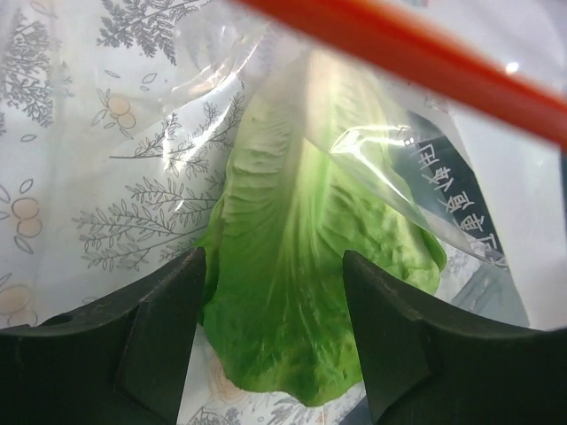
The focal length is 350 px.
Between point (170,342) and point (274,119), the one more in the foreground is point (170,342).
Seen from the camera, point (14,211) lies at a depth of 13.7cm.
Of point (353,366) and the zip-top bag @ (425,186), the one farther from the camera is the zip-top bag @ (425,186).
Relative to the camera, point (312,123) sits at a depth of 16.2cm.
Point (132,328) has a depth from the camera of 7.6cm.
